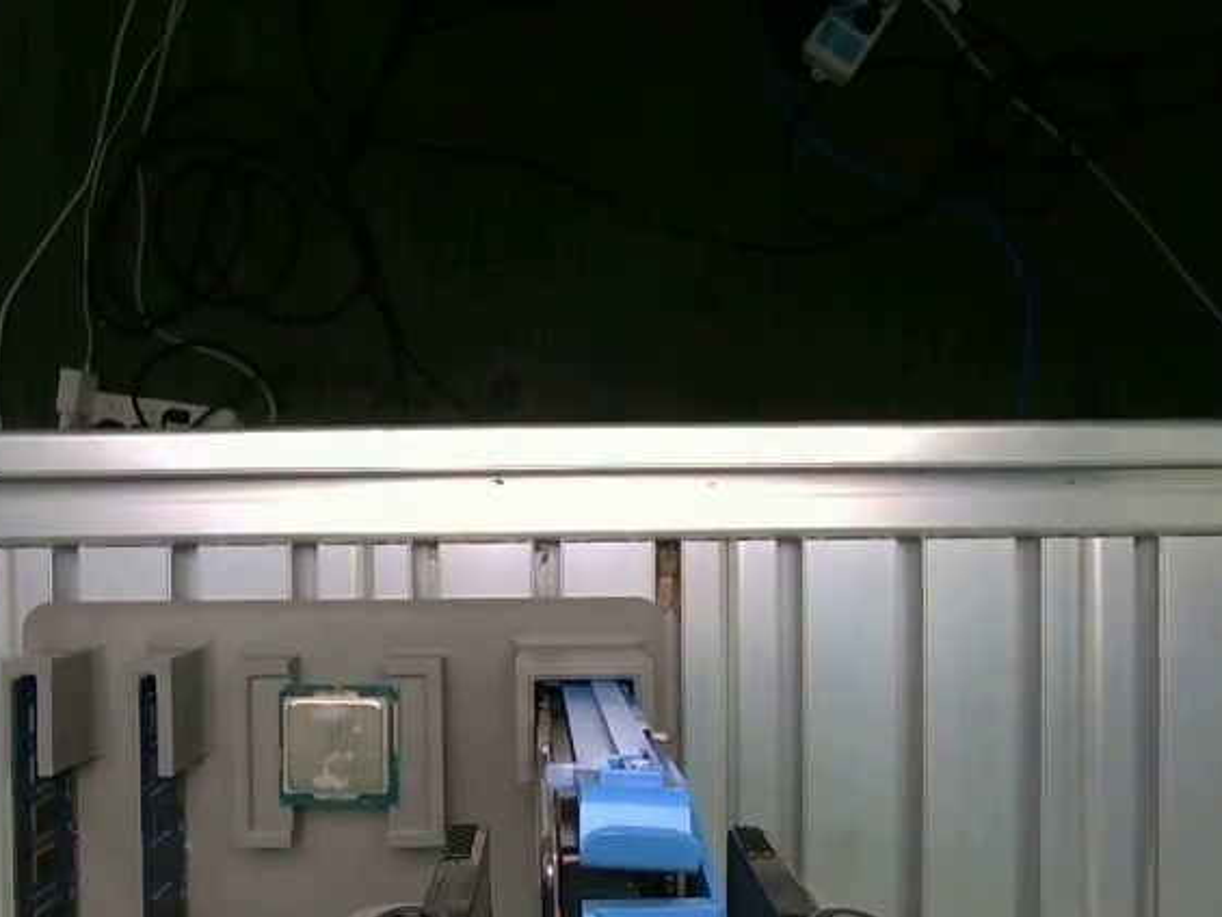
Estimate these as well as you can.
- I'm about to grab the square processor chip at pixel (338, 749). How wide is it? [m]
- around 0.035 metres
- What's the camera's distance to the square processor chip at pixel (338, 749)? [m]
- around 0.260 metres
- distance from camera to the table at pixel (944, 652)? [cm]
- around 28.2 centimetres
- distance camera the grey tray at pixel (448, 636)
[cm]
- around 27.2 centimetres
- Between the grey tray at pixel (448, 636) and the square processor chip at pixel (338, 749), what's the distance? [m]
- around 0.048 metres
